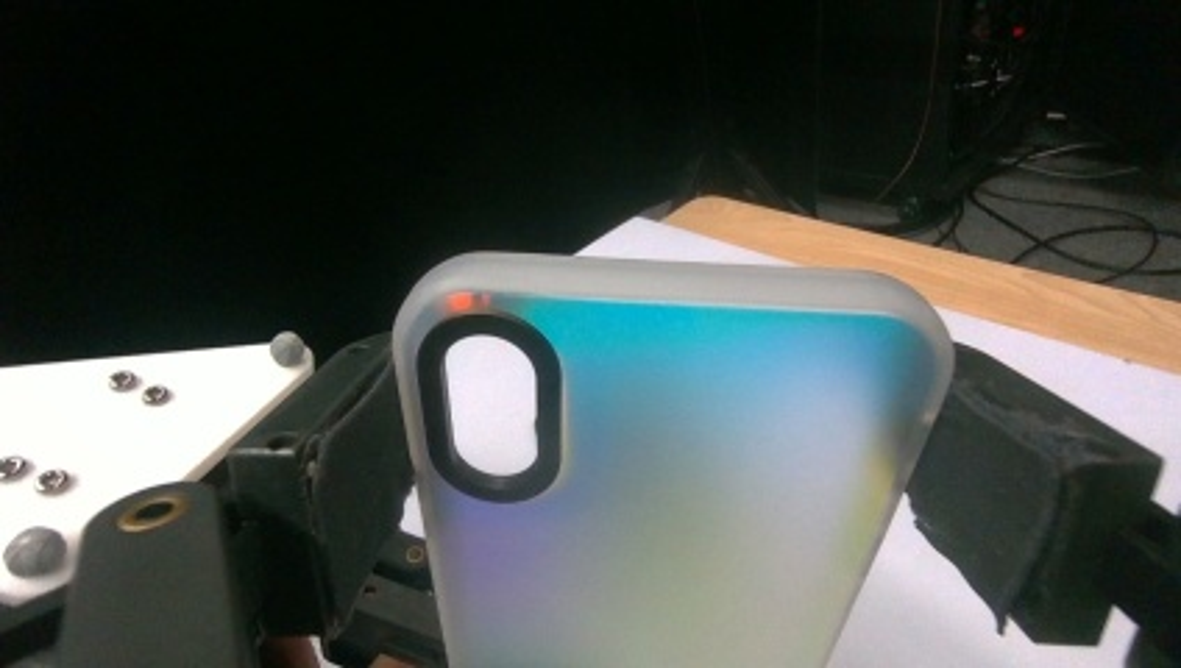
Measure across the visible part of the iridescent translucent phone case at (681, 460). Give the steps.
Real size ~ 6.5 cm
Edge pixels: (413, 460), (914, 460)
Size in pixels = 914 - 413 = 501 px
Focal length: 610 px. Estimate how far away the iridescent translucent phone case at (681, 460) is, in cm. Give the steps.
Depth = focal length * real size / size in pixels = 610 * 6.5 / 501 = 7.9 cm
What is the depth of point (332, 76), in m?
0.911
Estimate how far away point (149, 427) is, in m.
0.110
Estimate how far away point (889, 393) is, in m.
0.073
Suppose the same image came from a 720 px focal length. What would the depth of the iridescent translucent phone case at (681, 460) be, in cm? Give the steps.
Depth = focal length * real size / size in pixels = 720 * 6.5 / 501 = 9.3 cm
